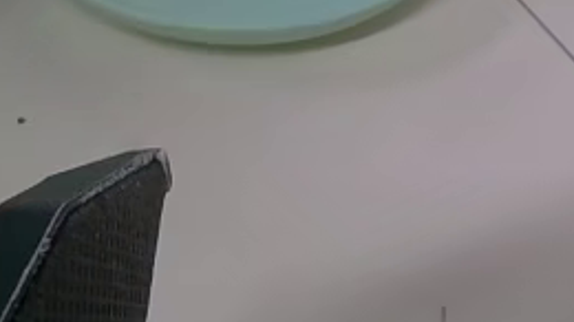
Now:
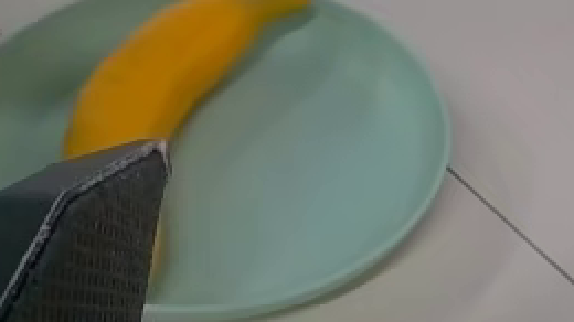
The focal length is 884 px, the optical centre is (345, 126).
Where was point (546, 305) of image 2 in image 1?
[551, 88]
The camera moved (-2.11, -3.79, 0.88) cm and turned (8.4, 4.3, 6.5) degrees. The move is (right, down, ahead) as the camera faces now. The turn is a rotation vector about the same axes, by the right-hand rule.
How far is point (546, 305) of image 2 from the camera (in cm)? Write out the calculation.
Same point in image 1: (551, 88)
Lens distortion: small
Corrected for the turn = (551, 88) rotated by (-8.4, -4.3, -6.5) degrees = (484, 198)
Parallax in y = 198 - 305 = -107 px
Pixels from centre = 198 - 126 = 72 px
Depth = (focal length · move down - pixels from centre · move ahead) / parallax = (884 · (-3.79) - 72 · 0.88) / (-107) = (-3350.36 - 63.36) / (-107) = -3413.72 / (-107) = 31.9 cm
